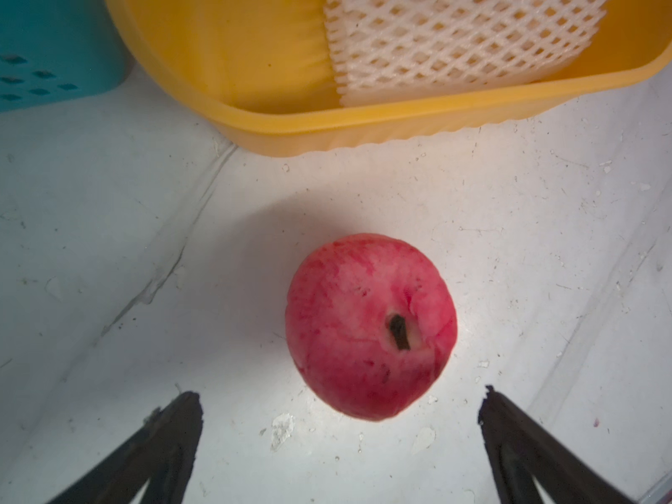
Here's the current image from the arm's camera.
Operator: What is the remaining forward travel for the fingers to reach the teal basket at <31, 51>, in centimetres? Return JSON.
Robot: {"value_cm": 4.9}
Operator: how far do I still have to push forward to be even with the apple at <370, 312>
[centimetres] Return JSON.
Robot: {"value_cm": 1.7}
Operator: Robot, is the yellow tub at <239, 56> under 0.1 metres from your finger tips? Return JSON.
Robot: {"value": false}
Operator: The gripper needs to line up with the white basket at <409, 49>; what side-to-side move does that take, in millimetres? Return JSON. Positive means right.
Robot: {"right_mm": 29}
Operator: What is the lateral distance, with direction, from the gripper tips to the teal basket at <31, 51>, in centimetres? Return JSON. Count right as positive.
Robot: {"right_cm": -10.4}
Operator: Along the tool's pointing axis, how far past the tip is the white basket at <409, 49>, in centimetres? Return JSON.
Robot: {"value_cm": 9.0}
